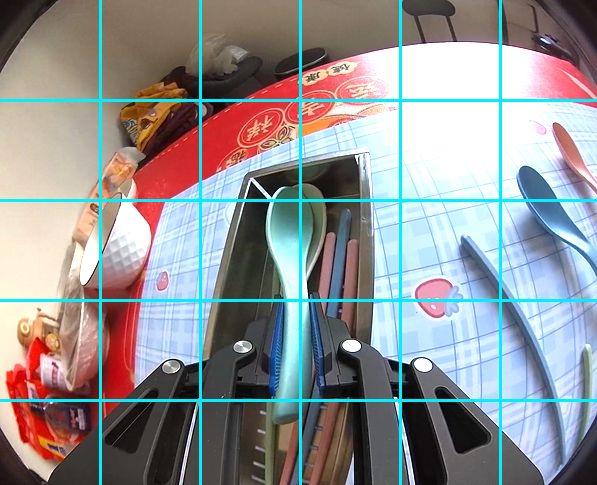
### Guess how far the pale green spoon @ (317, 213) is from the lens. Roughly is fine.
16 cm.

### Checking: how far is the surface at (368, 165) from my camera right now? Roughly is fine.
13 cm.

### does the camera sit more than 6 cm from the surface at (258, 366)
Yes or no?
Yes.

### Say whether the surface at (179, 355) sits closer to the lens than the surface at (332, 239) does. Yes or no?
No.

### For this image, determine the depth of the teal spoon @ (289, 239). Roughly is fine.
14 cm.

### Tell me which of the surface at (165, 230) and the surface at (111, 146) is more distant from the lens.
The surface at (111, 146).

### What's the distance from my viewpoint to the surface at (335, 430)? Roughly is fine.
10 cm.

